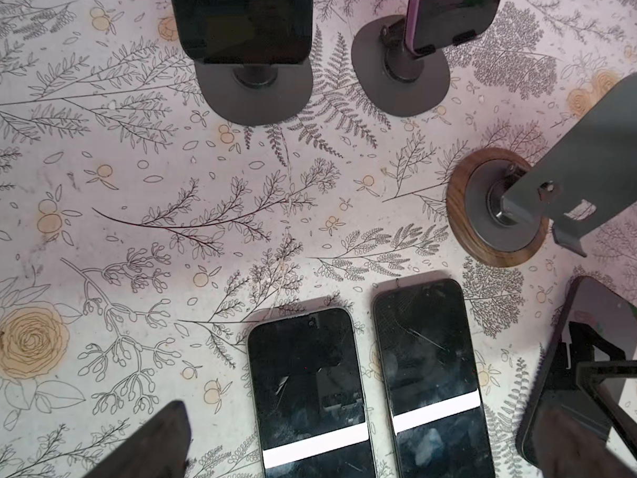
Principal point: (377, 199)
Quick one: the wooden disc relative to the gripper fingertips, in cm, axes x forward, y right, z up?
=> 18.9, 10.6, 2.0
